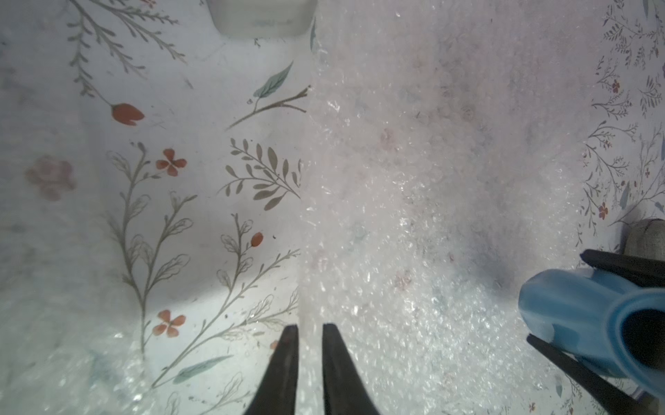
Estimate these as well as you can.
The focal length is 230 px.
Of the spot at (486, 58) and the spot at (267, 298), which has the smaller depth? spot at (267, 298)
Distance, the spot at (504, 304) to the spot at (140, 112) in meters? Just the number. 0.290
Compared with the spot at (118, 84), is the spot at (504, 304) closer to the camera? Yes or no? No
